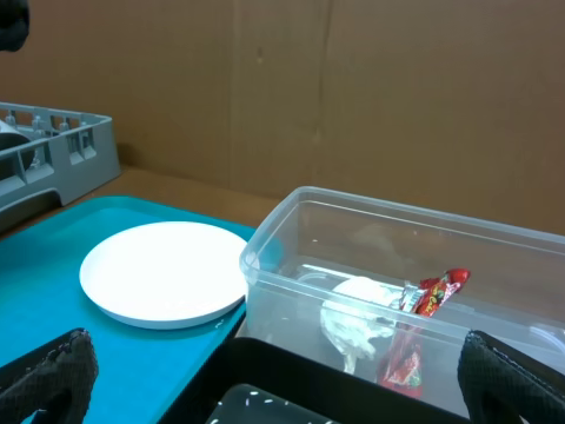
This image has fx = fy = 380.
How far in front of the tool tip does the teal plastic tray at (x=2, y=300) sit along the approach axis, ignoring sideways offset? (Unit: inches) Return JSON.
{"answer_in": 9.0}

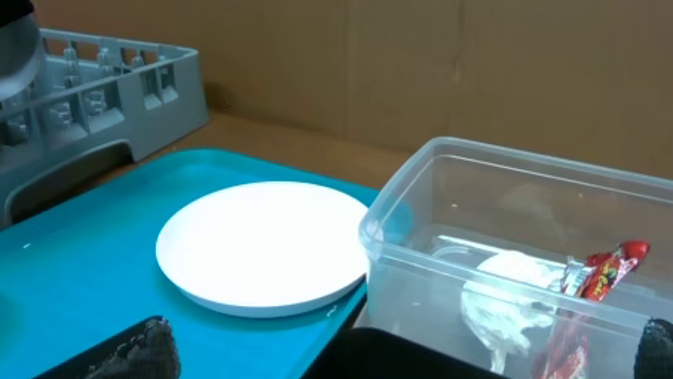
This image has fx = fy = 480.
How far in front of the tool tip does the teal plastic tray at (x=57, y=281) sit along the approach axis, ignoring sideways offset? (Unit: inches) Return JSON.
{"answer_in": 8.9}

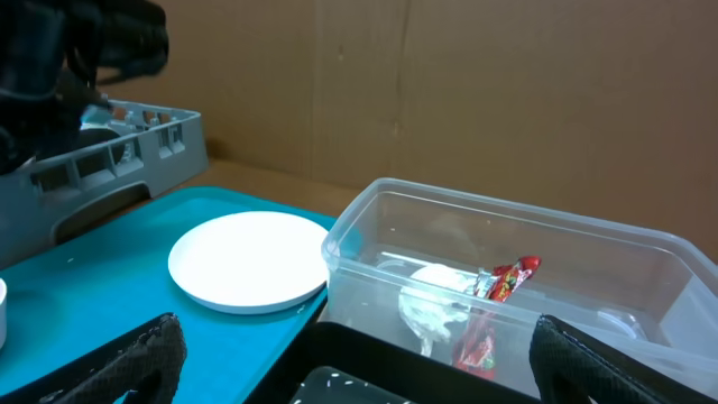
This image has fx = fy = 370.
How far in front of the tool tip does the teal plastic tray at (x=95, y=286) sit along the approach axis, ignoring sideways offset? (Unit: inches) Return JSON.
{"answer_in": 9.0}

